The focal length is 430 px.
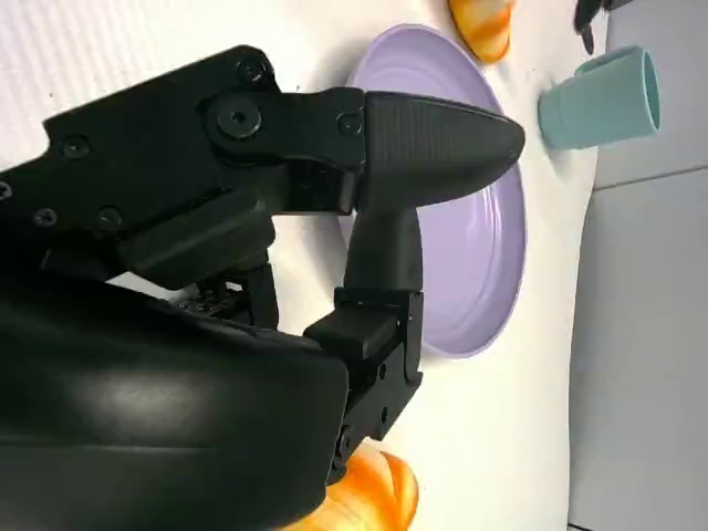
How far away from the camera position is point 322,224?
0.219 metres

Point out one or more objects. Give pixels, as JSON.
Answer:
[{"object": "plate", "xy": [487, 254]}]
